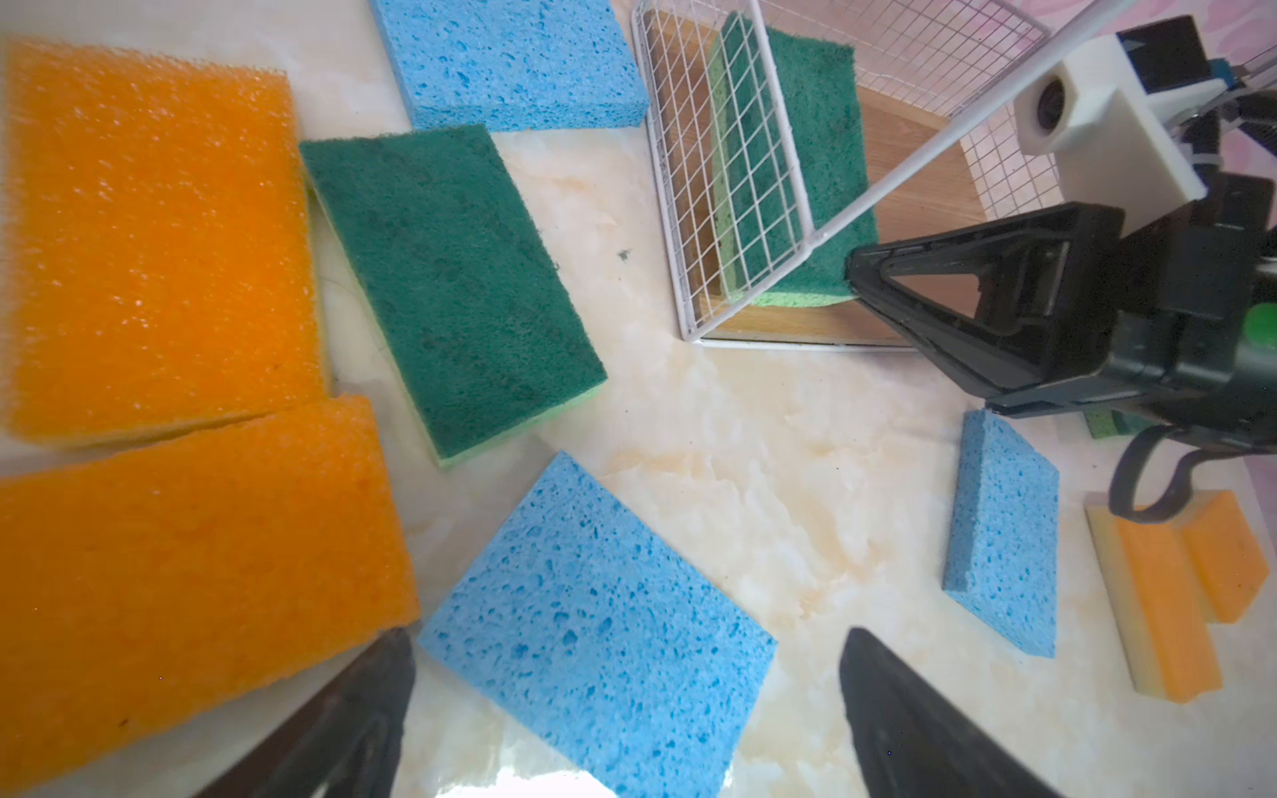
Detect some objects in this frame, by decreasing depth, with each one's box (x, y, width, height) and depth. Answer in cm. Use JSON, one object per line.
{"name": "blue sponge", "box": [944, 411, 116, 246], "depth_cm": 25.7}
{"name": "blue sponge", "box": [370, 0, 278, 131], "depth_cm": 20.2}
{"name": "green sponge", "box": [708, 13, 169, 294], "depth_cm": 18.2}
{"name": "green sponge", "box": [301, 126, 305, 339], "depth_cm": 16.6}
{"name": "blue sponge", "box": [420, 454, 356, 344], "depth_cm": 15.8}
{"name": "orange sponge", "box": [0, 40, 326, 405], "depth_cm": 13.1}
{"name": "orange sponge", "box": [0, 397, 420, 396], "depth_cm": 11.3}

